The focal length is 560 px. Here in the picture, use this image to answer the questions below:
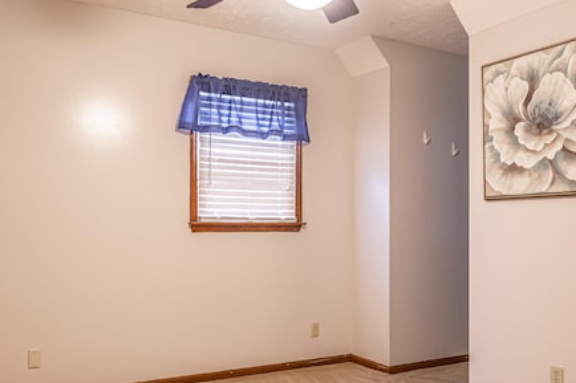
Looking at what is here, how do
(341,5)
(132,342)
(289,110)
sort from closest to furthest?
1. (341,5)
2. (132,342)
3. (289,110)

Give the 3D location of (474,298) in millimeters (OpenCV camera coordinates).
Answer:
(1189, 691, 3668)

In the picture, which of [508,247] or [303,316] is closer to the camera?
[508,247]

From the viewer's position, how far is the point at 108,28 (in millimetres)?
3646

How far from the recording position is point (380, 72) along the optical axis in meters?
4.47

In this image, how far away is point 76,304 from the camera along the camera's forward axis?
343cm

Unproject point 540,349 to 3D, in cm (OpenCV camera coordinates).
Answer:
(142, 89, 325)

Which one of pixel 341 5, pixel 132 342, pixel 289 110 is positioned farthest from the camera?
pixel 289 110

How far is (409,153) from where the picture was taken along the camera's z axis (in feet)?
14.6

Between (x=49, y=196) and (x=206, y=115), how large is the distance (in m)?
1.19

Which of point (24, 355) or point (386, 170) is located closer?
point (24, 355)

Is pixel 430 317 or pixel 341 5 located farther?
pixel 430 317

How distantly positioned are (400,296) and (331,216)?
82 centimetres

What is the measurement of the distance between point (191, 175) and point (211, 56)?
0.88m

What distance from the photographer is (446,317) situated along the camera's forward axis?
15.1 ft

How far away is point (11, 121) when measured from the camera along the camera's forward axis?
3.28m

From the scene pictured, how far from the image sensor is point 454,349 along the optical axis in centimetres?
465

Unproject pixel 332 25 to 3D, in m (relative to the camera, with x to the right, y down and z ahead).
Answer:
(0.31, -1.16, 4.06)

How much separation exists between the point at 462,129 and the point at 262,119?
5.67ft

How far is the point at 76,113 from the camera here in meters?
3.50

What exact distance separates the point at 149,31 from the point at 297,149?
138 centimetres

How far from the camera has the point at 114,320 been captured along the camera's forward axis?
11.7 feet

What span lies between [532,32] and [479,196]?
3.28 feet
